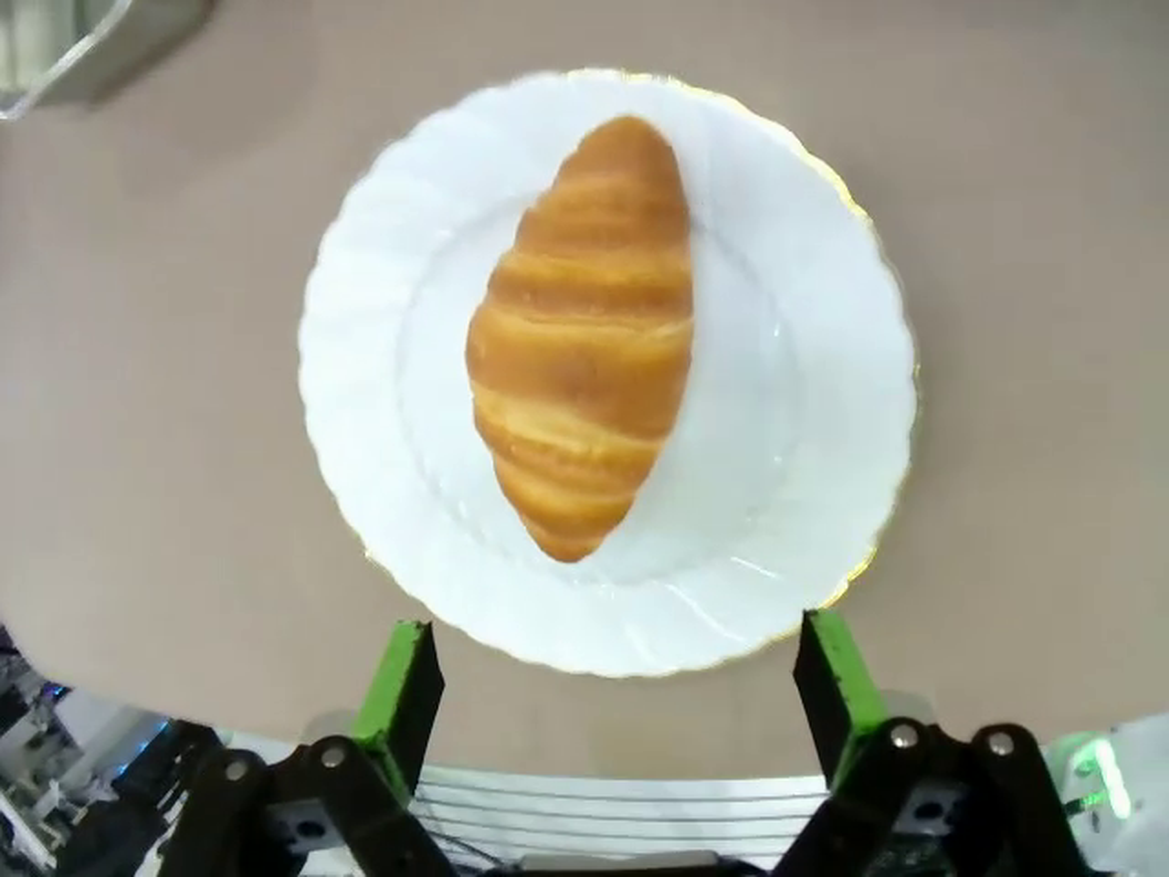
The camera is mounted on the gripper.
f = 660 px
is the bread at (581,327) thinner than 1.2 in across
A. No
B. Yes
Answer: A
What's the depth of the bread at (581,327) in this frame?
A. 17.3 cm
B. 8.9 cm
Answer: A
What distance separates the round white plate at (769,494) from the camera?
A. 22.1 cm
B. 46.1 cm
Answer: A
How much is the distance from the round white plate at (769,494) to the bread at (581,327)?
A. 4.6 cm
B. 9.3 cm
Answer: B
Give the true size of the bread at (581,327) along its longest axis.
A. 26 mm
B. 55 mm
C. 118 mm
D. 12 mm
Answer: C
